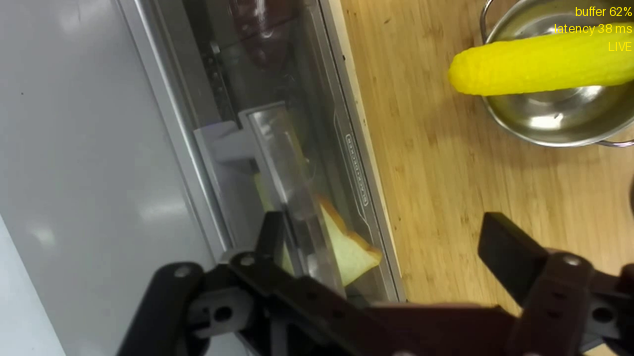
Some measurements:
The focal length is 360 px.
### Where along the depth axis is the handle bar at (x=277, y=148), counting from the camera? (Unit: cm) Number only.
15.0

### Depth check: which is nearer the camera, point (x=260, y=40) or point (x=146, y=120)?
point (x=146, y=120)

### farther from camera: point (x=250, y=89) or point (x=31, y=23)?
point (x=250, y=89)

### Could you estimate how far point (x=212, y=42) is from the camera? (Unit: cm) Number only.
32.7

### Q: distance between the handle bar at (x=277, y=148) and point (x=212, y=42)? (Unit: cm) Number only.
22.3

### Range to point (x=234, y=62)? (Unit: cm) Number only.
35.2

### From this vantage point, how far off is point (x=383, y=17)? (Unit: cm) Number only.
35.5

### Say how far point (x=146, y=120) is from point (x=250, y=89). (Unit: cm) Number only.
17.9

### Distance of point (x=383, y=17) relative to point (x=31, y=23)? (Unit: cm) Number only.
27.9

